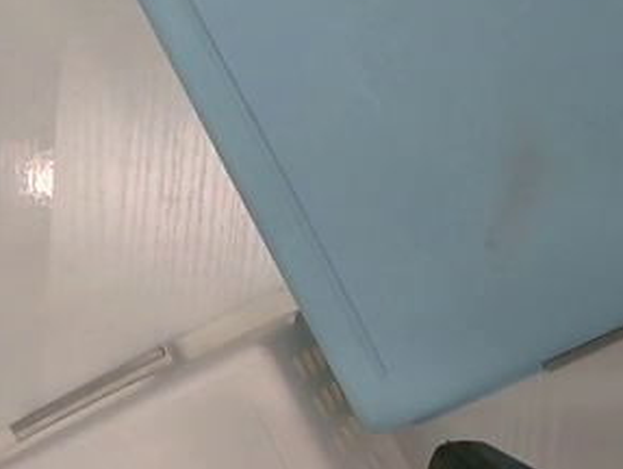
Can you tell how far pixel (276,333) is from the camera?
27.4 centimetres
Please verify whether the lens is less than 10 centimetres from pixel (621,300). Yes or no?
no
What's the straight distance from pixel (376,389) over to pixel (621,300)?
7.2 centimetres
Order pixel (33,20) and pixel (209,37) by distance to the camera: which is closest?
pixel (209,37)
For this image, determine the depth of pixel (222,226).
34.7 centimetres
